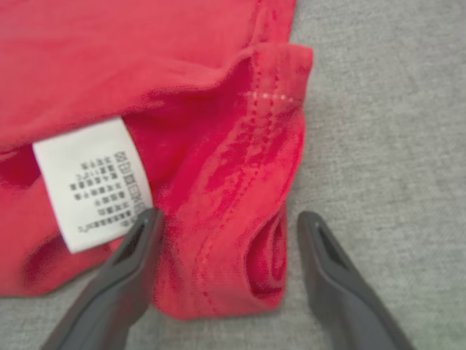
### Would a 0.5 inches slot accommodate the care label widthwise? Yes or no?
no

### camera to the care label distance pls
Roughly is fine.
The camera is separated from the care label by 4 inches.

